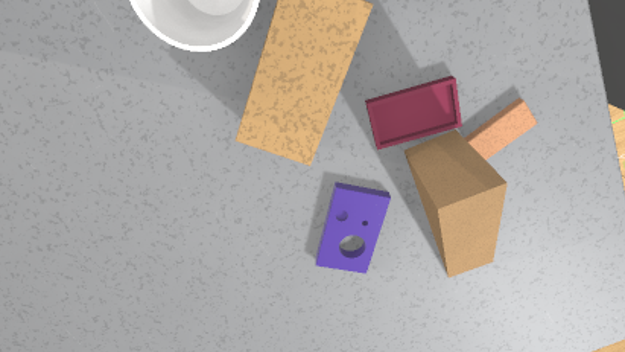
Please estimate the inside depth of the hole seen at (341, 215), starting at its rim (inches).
0.2 in
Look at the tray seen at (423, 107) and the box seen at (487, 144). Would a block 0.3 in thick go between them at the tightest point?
yes
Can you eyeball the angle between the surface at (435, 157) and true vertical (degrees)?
0°
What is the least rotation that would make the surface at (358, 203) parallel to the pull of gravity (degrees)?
90°
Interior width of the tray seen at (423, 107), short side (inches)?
1.4 in
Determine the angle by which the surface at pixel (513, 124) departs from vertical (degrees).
90°
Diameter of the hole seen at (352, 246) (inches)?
1.0 in
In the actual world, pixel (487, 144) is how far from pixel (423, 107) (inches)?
2.6 in
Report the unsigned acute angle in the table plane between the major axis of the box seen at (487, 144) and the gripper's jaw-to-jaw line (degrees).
39°
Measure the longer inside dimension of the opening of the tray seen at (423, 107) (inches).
2.7 in
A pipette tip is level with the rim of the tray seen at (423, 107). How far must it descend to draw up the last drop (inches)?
0.3 in
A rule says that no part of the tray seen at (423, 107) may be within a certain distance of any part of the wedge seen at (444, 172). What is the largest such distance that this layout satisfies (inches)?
0.2 in
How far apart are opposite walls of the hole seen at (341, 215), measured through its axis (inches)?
0.5 in
